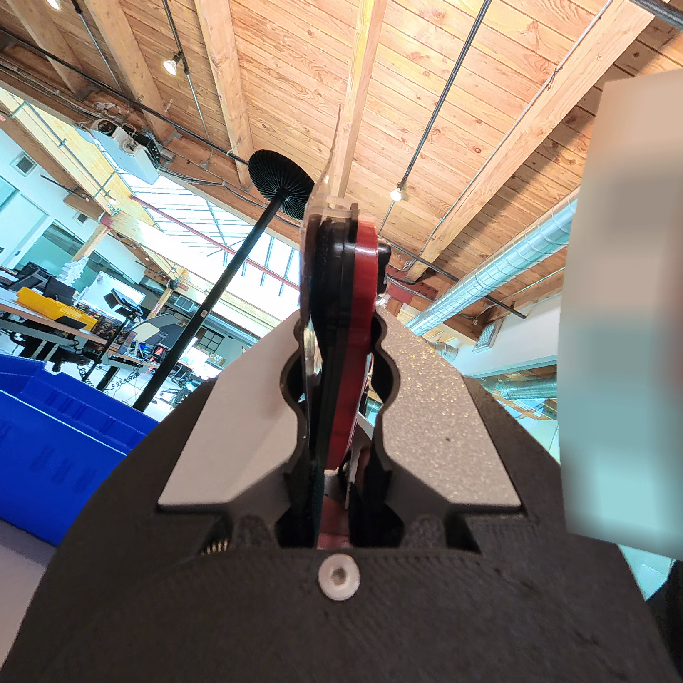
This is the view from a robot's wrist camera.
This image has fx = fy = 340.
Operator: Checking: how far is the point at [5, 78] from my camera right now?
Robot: 411.8 centimeters
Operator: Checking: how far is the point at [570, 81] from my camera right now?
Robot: 183.5 centimeters
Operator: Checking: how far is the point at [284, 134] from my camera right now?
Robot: 361.8 centimeters
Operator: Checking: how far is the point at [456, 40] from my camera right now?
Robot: 215.5 centimeters
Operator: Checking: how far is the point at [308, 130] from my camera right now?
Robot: 340.1 centimeters
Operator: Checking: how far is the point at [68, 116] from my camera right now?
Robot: 410.4 centimeters
